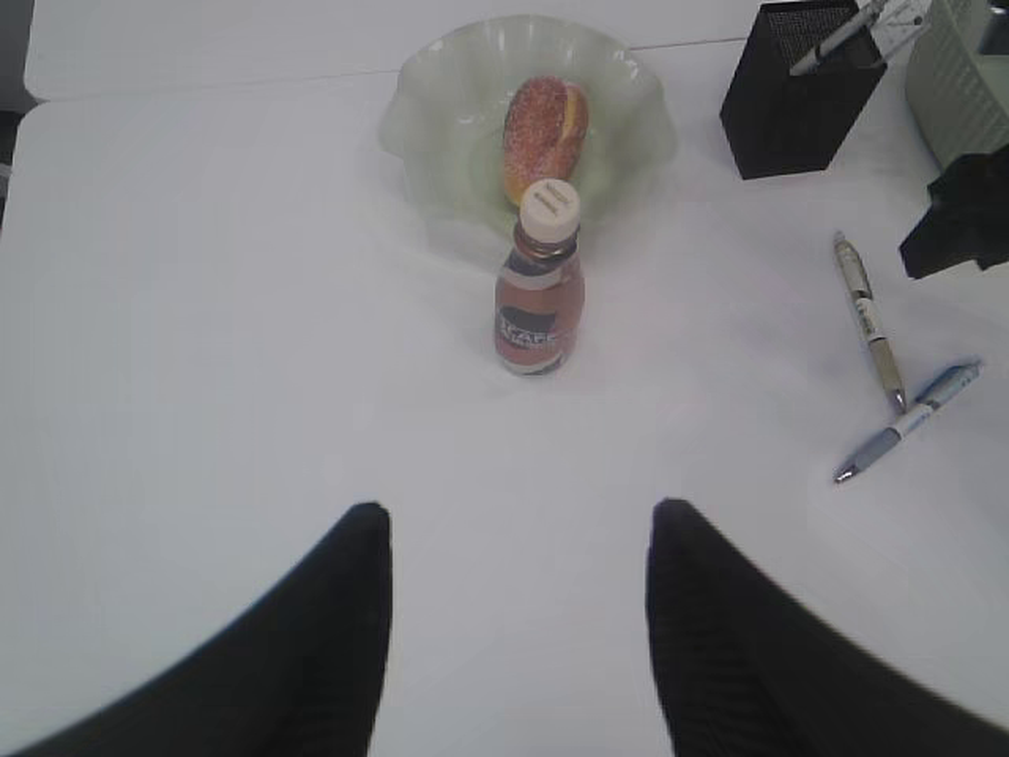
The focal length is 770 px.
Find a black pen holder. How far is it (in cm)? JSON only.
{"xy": [796, 103], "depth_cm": 55.2}
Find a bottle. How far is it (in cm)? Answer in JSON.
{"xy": [539, 284], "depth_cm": 45.0}
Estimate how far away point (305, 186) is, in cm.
61.3
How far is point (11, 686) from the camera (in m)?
0.453
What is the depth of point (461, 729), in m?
0.449
